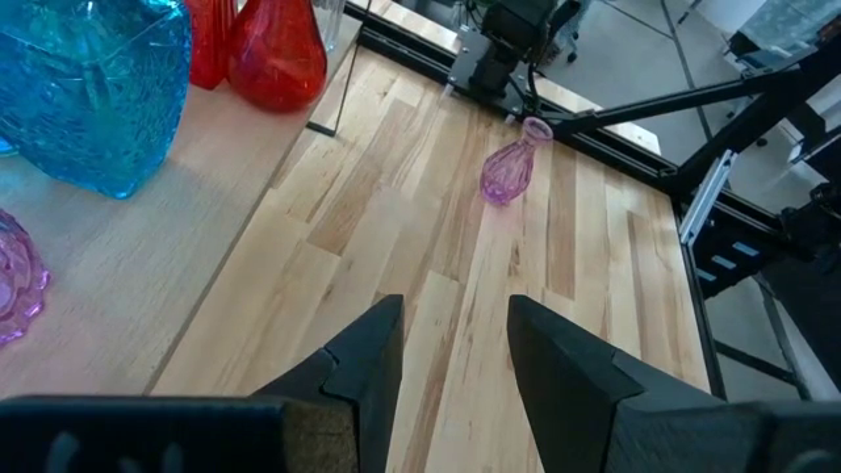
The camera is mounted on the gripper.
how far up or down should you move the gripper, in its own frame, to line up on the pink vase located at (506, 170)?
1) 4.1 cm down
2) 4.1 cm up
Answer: 1
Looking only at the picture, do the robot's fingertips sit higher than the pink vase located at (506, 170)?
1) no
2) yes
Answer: 1
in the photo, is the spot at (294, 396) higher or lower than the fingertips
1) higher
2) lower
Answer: 2
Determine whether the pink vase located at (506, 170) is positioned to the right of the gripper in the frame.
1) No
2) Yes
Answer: 2
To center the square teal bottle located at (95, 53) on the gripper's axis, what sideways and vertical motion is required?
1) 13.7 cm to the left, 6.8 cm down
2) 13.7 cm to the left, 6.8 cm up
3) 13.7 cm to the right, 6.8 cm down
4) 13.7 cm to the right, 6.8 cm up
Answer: 2
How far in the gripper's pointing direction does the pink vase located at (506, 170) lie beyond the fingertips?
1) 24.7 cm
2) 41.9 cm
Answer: 2
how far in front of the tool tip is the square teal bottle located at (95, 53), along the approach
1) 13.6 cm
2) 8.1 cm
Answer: 2
